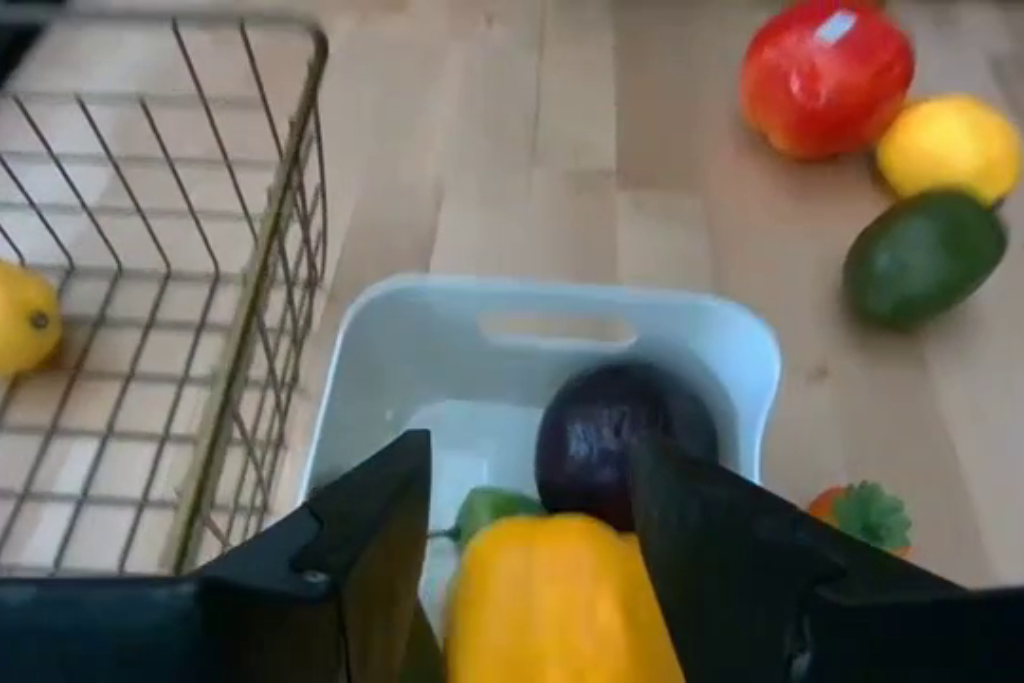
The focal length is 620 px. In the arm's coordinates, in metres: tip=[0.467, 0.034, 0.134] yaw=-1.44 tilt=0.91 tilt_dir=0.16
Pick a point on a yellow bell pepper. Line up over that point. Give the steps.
Yellow bell pepper: at (562, 598)
Spot straight below the gripper: (526, 555)
Error right in the image ~ 0.008 m
Error up in the image ~ -0.012 m
Image right, in the arm's axes = (cos(yaw), sin(yaw)) = (cos(-1.44), sin(-1.44)) = (0.130, -0.991)
Image up, in the arm's axes = (-sin(yaw), cos(yaw)) = (0.991, 0.130)
Move = error right * image right + error up * image up = 0.008 * (0.130, -0.991) + (-0.012) * (0.991, 0.130) = (-0.011, -0.009) m
New position = tip + move = (0.467, 0.034) + (-0.011, -0.009) = (0.456, 0.025) m
Distance to move = sqrt((-0.011)**2 + (-0.009)**2) = 0.014 m
Lined up before moving (within 0.02 m)? 0.014 < 0.02, so yes
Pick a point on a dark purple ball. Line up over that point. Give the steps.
Dark purple ball: at (617, 437)
Spot straight below the gripper: (526, 555)
Error right in the image ~ 0.030 m
Error up in the image ~ 0.038 m
Image right, in the arm's axes = (cos(yaw), sin(yaw)) = (cos(-1.44), sin(-1.44)) = (0.130, -0.991)
Image up, in the arm's axes = (-sin(yaw), cos(yaw)) = (0.991, 0.130)
Move = error right * image right + error up * image up = 0.030 * (0.130, -0.991) + 0.038 * (0.991, 0.130) = (0.042, -0.025) m
New position = tip + move = (0.467, 0.034) + (0.042, -0.025) = (0.509, 0.009) m
Distance to move = sqrt(0.042**2 + (-0.025)**2) = 0.049 m
Lined up before moving (within 0.02 m)? 0.049 >= 0.02, so no
